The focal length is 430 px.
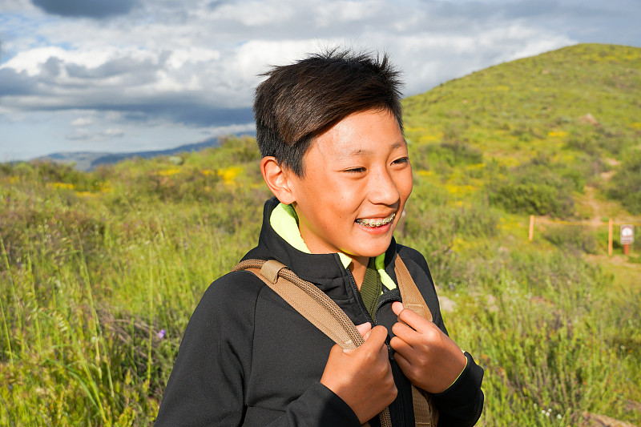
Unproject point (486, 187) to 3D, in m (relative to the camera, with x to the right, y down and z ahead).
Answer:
(5.71, -0.91, 14.77)

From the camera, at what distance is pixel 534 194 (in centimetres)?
1336

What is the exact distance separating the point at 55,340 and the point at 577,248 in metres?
10.6

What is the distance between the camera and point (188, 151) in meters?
18.4

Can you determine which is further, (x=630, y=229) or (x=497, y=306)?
(x=630, y=229)

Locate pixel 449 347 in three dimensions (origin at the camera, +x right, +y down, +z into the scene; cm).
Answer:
(32, 34, 108)

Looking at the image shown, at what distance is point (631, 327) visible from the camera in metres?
4.25

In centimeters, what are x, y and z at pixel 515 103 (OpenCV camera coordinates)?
(1598, -899, 3522)

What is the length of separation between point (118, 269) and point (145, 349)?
1788 mm

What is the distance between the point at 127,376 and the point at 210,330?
134 cm

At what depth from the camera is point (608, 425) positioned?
2.65 meters

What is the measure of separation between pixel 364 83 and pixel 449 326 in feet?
11.0

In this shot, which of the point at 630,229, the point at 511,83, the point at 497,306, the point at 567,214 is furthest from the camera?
the point at 511,83

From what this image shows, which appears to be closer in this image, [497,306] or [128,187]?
[497,306]

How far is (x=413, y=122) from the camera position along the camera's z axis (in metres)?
27.5

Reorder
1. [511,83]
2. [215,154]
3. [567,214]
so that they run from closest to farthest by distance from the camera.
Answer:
[567,214] < [215,154] < [511,83]

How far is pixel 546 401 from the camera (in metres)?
2.62

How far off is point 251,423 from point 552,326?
11.3 ft

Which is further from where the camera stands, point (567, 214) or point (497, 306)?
point (567, 214)

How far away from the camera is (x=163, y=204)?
27.3 feet

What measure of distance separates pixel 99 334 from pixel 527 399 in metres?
2.61

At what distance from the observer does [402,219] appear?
27.3 feet

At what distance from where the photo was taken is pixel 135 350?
2.67m
